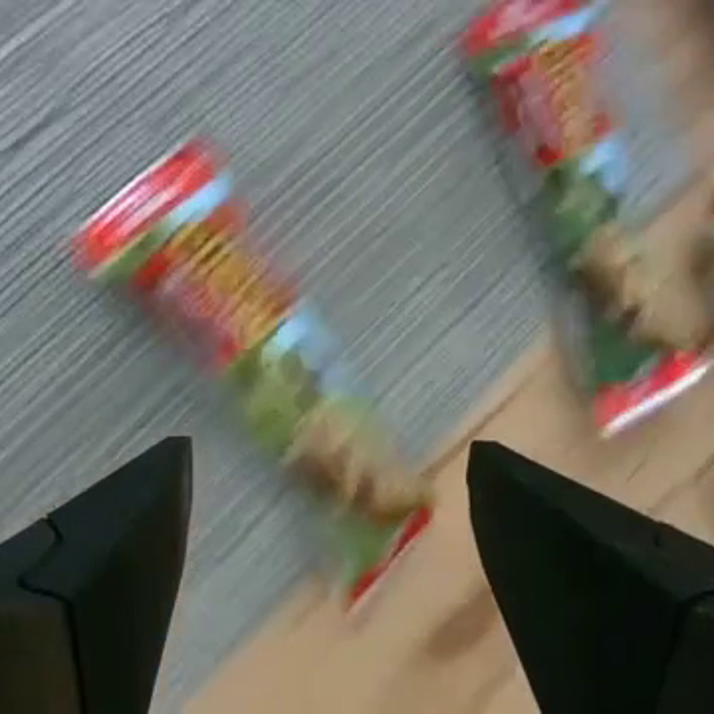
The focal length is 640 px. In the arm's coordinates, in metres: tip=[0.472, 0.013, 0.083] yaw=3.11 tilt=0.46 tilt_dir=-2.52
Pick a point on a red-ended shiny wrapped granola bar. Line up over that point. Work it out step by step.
Red-ended shiny wrapped granola bar: pixel (248, 367)
Where the gripper would land: (244, 426)
Gap right in the image ~ 0.001 m
Gap up in the image ~ 0.014 m
Image right, in the arm's axes = (cos(yaw), sin(yaw)) = (cos(3.11), sin(3.11)) = (-1.000, 0.032)
Image up, in the arm's axes = (-sin(yaw), cos(yaw)) = (-0.032, -1.000)
Move = gap right * image right + gap up * image up = 0.001 * (-1.000, 0.032) + 0.014 * (-0.032, -1.000) = (-0.001, -0.014) m
Target = tip + move = (0.472, 0.013) + (-0.001, -0.014) = (0.471, -0.001) m
Length of the move = sqrt((-0.001)**2 + (-0.014)**2) = 0.014 m
Lined up already (within 0.02 m)? 0.014 < 0.02, so yes
